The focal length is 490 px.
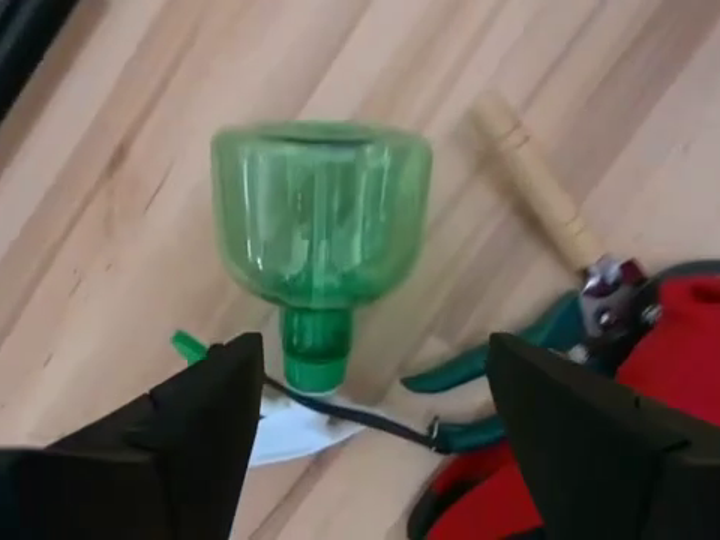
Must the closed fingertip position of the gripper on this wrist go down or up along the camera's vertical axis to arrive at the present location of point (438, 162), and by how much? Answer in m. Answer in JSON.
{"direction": "up", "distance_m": 0.074}

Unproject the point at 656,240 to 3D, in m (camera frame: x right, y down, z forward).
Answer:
(0.144, -0.014, 0.243)

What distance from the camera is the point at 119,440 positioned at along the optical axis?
0.198 feet

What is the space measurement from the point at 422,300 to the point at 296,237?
9.8 centimetres

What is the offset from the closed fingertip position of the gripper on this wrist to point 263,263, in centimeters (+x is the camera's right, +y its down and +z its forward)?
(-4.0, -2.2, 6.6)

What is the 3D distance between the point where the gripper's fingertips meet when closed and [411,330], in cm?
13.9

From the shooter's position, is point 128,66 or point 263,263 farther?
point 128,66

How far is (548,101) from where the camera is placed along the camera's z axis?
24.4 cm

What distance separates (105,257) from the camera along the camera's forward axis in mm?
250

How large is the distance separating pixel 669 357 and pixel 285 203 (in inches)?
6.26

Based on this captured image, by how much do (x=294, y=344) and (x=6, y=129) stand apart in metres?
0.200

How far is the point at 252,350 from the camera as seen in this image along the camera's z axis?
9.5cm

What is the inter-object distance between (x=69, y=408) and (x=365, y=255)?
19.2 centimetres

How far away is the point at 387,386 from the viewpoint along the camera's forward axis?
0.247 meters

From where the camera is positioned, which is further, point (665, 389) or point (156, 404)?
point (665, 389)

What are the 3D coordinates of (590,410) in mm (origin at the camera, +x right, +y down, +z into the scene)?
(33, 20, 71)

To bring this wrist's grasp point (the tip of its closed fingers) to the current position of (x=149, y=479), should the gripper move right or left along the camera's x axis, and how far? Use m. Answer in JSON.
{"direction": "left", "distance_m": 0.029}

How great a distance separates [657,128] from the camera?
24.3 centimetres

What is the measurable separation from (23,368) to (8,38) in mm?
172

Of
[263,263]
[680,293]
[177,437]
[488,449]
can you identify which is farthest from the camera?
[488,449]

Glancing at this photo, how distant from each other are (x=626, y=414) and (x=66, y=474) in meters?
0.068

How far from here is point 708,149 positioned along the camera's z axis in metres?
0.242

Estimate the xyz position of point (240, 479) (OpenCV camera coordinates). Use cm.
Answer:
(-2.2, 3.9, 8.8)

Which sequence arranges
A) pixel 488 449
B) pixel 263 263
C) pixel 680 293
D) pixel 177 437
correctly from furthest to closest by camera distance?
pixel 488 449
pixel 680 293
pixel 263 263
pixel 177 437

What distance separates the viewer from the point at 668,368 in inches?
7.57

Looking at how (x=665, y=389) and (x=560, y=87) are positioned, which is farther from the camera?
(x=560, y=87)

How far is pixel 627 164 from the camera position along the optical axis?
243mm
